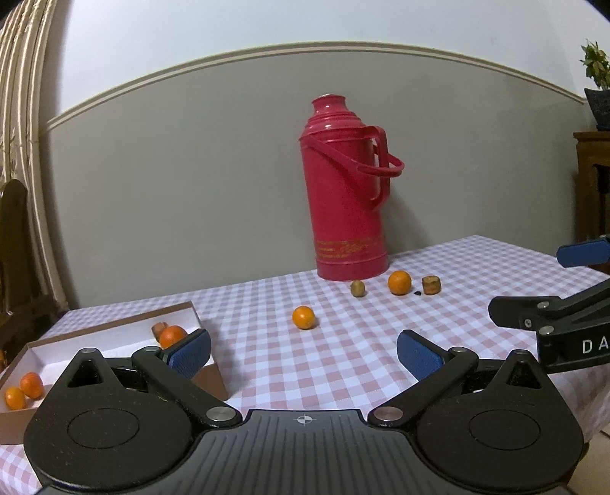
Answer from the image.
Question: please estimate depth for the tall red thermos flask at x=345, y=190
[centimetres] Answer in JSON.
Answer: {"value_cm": 50.2}

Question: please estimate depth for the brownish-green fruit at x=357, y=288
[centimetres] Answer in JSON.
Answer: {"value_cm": 45.6}

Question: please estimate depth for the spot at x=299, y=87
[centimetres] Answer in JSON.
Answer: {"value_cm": 58.7}

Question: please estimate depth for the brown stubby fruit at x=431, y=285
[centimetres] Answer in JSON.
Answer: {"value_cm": 41.8}

